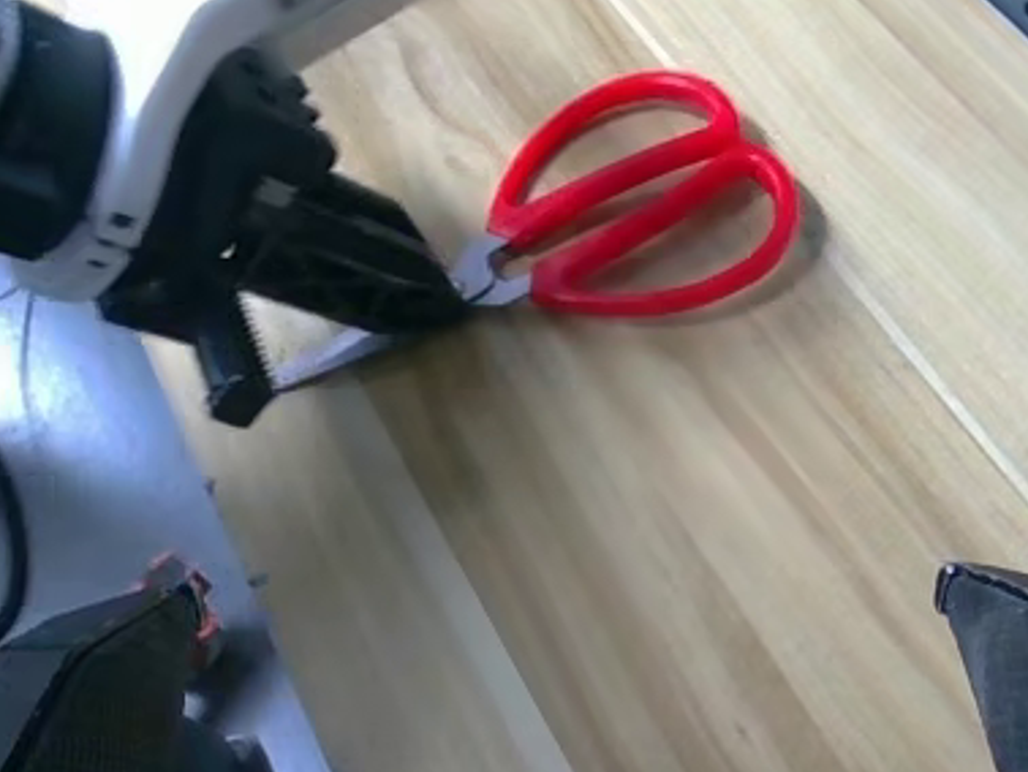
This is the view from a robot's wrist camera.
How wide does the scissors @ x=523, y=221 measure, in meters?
0.089
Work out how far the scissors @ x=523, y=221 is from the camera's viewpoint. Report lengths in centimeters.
31.9
